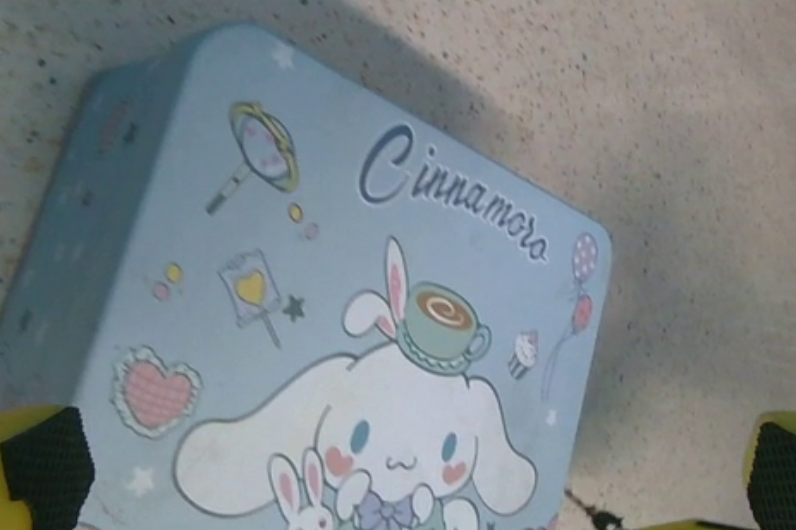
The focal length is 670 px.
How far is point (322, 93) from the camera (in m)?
0.155
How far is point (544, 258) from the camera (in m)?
0.217
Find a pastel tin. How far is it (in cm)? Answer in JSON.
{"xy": [284, 284], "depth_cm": 15.0}
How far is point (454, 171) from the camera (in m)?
0.186
